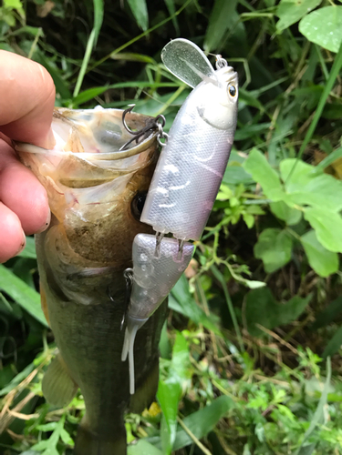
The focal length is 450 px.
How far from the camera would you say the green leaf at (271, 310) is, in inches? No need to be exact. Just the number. 15
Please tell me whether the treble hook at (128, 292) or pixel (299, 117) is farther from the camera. pixel (299, 117)
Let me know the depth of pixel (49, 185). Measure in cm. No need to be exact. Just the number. 16
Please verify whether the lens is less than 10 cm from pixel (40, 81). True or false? False
